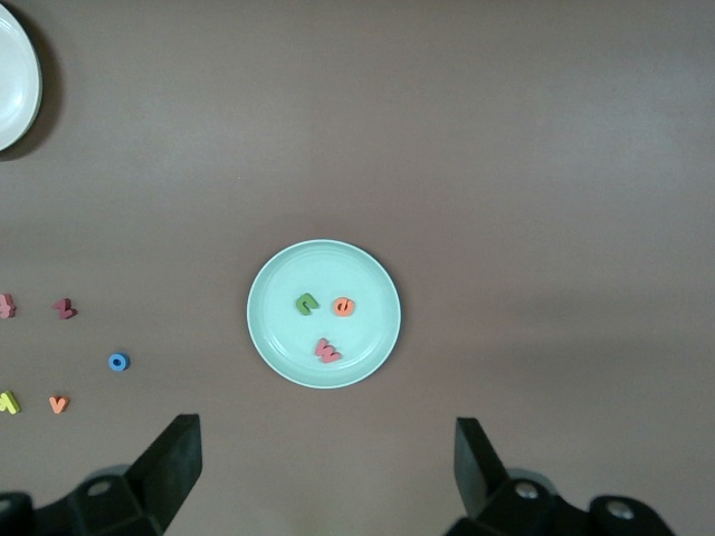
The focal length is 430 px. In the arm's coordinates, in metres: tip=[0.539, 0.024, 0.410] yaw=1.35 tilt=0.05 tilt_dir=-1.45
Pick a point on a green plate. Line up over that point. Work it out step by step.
Green plate: pixel (363, 274)
Going straight down, the gripper lands at: (363, 274)
Offset right in the picture ~ 0.000 m
Offset up in the picture ~ 0.000 m
Picture right, in the arm's axes = (cos(yaw), sin(yaw)) = (cos(1.35), sin(1.35)) = (0.219, 0.976)
Picture up, in the arm's axes = (-sin(yaw), cos(yaw)) = (-0.976, 0.219)
Move = offset right * picture right + offset up * picture up = 0.000 * (0.219, 0.976) + 0.000 * (-0.976, 0.219) = (0.000, 0.000) m
Goal = tip + move = (0.539, 0.024) + (0.000, 0.000) = (0.539, 0.024) m
Length of the move = sqrt(0.000**2 + 0.000**2) = 0.000 m
Lined up before the move (within 0.02 m)? 0.000 < 0.02, so yes
